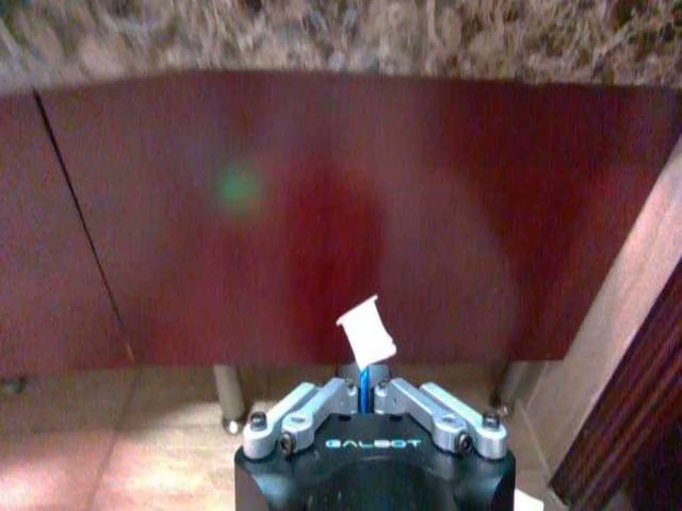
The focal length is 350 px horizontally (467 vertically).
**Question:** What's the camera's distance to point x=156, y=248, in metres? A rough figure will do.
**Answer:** 0.46 m

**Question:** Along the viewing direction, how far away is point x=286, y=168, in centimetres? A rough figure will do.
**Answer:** 42 cm

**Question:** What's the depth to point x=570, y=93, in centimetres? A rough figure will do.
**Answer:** 40 cm

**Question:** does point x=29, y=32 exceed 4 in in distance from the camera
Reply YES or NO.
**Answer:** YES

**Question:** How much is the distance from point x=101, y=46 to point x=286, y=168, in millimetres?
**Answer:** 195 mm

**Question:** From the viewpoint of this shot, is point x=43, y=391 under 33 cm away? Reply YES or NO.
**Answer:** NO

